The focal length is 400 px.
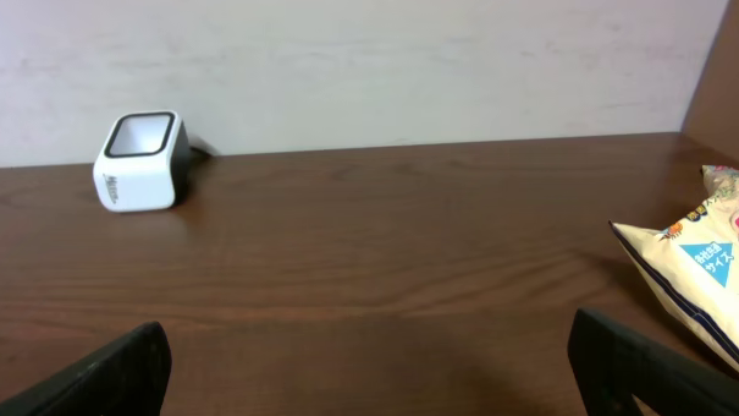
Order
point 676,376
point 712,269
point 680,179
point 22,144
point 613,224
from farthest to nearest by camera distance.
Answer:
point 22,144 > point 680,179 > point 613,224 > point 712,269 > point 676,376

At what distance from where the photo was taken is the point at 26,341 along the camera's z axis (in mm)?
292

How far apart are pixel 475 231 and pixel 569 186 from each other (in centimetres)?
16.7

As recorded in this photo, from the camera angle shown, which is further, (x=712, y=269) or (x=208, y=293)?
(x=208, y=293)

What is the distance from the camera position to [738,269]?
26.8 centimetres

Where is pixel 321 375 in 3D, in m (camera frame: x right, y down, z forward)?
(-0.033, 0.114, 0.270)

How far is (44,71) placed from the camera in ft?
1.692

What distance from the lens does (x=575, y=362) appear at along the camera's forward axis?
3.53 inches

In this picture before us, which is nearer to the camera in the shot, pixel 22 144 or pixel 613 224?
pixel 613 224

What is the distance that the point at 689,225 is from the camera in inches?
11.17

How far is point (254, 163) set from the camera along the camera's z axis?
55.9cm

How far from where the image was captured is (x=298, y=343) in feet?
0.961

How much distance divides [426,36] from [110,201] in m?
0.440

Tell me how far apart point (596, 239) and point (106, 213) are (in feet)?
1.751

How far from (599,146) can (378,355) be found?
1.644ft

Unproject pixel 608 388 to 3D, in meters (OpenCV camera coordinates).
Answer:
(0.049, 0.037, 0.081)

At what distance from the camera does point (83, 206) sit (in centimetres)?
46.2
